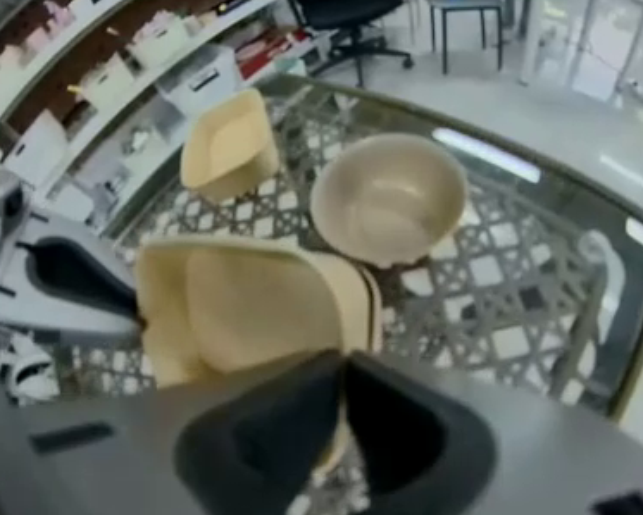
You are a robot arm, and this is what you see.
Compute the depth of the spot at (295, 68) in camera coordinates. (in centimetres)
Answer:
128.0 centimetres.
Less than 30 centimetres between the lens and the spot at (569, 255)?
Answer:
Yep.
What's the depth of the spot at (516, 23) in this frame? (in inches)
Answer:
41.9 inches.
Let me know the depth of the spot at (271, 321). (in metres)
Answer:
0.161 metres.
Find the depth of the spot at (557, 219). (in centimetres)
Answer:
17.8 centimetres.
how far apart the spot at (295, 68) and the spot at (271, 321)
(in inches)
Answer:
63.3 inches.
